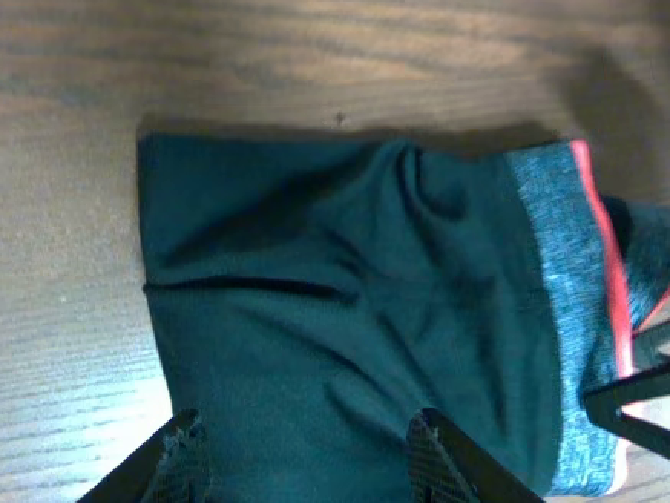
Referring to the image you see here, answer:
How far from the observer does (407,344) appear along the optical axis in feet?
0.81

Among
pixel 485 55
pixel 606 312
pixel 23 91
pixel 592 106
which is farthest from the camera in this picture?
pixel 592 106

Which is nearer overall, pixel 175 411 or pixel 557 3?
pixel 175 411

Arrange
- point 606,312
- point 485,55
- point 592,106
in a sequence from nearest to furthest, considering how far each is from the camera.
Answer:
point 606,312 → point 485,55 → point 592,106

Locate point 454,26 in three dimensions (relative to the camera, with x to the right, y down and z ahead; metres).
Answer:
(0.064, -0.121, 0.271)

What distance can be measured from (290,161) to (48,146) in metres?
0.11

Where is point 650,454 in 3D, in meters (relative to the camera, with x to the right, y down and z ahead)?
(0.198, 0.127, 0.317)

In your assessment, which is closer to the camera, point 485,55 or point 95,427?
point 95,427

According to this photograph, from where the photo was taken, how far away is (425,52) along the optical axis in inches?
10.47

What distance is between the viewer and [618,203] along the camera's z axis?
257mm

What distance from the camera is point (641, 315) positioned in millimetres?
256

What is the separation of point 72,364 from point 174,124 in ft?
0.39

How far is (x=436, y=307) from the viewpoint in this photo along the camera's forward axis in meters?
0.25

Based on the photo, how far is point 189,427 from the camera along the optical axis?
0.270 feet

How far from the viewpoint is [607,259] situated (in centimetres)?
24.3

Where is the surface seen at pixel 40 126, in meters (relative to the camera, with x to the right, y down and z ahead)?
(-0.128, -0.054, 0.210)

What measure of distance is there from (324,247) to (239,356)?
0.212ft

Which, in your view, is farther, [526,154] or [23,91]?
[526,154]

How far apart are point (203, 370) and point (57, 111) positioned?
132mm

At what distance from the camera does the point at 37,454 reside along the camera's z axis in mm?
210

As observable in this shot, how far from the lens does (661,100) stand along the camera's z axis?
316 millimetres

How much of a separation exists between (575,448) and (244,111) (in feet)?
0.74

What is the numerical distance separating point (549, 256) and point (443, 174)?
0.213 feet
